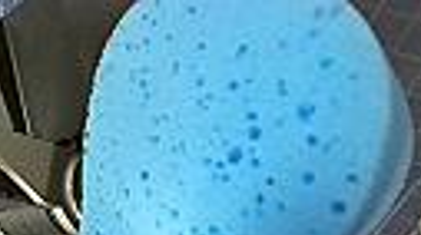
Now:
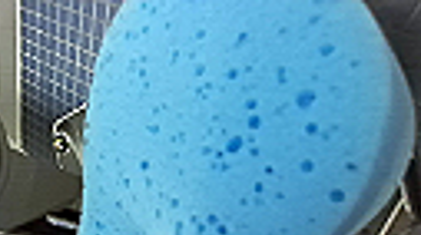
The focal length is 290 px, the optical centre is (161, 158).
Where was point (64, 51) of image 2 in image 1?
out of view
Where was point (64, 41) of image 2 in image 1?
out of view
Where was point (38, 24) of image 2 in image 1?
out of view
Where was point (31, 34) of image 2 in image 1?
out of view
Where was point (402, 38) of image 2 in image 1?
out of view
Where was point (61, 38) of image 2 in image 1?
out of view
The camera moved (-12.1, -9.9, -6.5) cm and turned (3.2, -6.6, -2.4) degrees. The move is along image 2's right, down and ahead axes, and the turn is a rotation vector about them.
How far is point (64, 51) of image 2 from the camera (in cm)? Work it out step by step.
Same point in image 1: out of view, so can't triangulate
Depth ≈ 97.0 cm
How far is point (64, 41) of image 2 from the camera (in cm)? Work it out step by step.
Same point in image 1: out of view, so can't triangulate
Depth ≈ 95.5 cm
